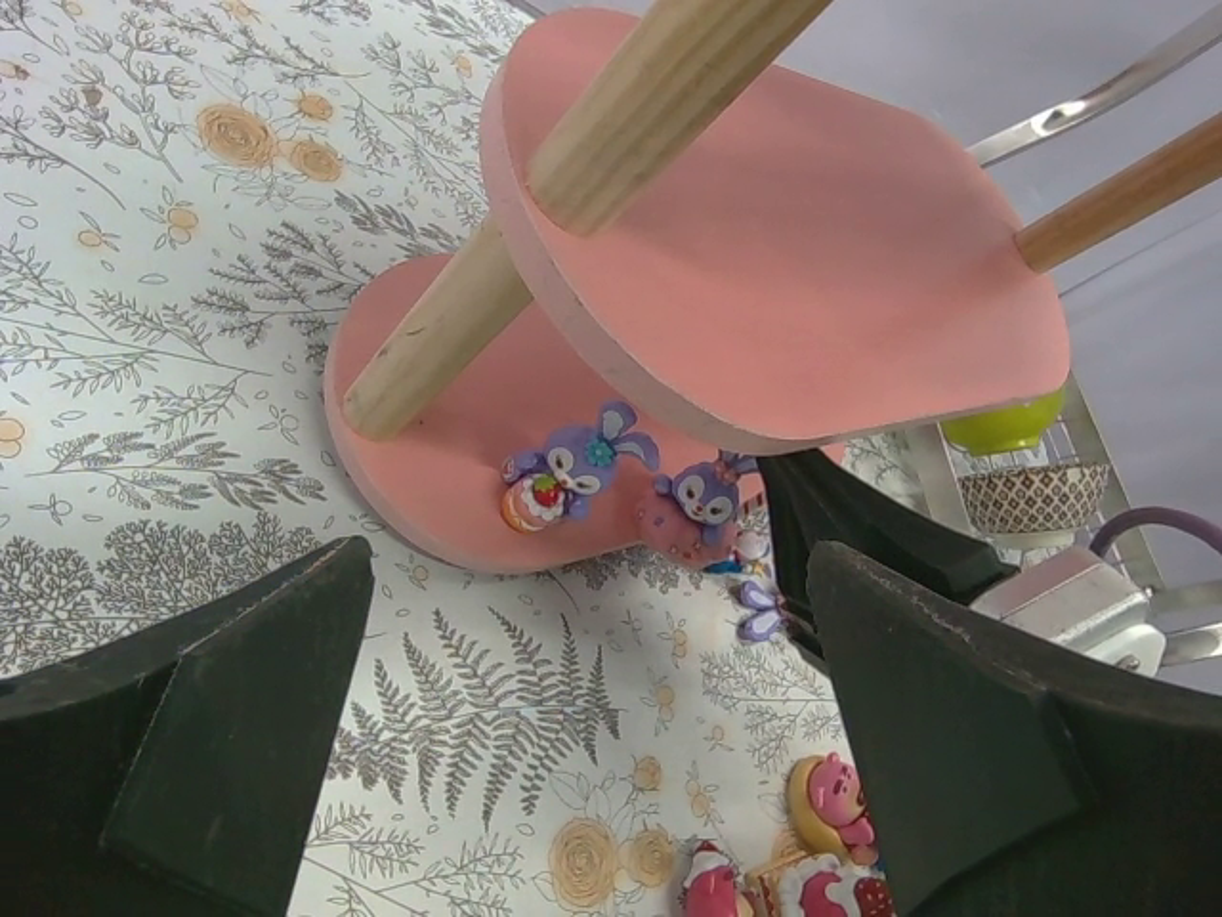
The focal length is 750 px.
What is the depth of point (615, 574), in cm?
43.1
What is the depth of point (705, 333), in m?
0.24
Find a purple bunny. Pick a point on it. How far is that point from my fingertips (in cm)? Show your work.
Where the fingertips would meet: pixel (589, 556), depth ~ 14.9 cm
Purple bunny: pixel (579, 457), depth ~ 34.2 cm
Forward = object depth - fingertip depth = 34.2 - 14.9 = 19.3 cm
Right of the fingertips ~ -0.6 cm
Down from the fingertips ~ -2.2 cm
Distance = sqrt(forward**2 + right**2 + down**2) = sqrt(19.3**2 + (-0.6)**2 + (-2.2)**2) = 19.4 cm
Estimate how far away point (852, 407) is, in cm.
27.2
